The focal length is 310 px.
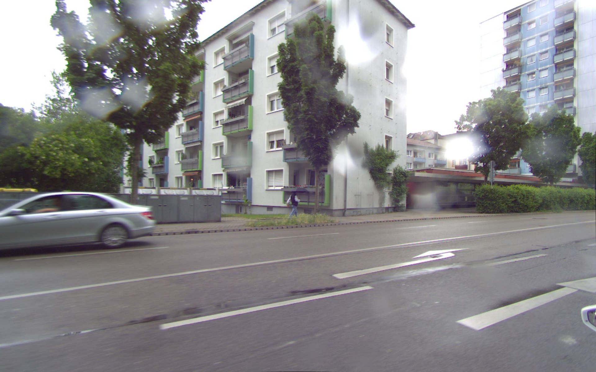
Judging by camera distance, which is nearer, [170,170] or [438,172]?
[438,172]

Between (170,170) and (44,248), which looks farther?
(170,170)

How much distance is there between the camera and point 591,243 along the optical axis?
9.13m

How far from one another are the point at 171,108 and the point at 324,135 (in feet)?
22.8

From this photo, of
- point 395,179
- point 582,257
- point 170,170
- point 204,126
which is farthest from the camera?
point 170,170

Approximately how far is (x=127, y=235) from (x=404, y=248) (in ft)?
23.5

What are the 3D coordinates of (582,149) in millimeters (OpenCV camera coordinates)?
(37141, -4918, 40204)

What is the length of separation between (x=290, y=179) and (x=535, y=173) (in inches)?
1210

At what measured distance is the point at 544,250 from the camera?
7925mm

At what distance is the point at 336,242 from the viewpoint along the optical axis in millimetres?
8392

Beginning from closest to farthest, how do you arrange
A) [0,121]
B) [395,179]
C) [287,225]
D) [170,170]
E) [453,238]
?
1. [453,238]
2. [287,225]
3. [0,121]
4. [395,179]
5. [170,170]

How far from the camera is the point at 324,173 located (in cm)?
1857

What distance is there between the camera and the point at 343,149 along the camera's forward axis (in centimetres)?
1960

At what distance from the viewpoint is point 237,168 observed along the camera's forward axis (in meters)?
27.2

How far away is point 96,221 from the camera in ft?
24.6

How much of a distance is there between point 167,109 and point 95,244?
5899 millimetres

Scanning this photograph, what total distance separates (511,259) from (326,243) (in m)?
4.28

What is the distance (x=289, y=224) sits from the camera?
1372cm

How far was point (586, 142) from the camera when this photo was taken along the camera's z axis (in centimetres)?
3975

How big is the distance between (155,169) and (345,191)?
2665 cm

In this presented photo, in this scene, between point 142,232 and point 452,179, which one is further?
point 452,179

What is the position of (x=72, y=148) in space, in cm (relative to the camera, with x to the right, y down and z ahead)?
(-1374, -234, 1840)

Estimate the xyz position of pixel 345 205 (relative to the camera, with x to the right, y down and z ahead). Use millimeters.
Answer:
(2932, 1064, 19751)
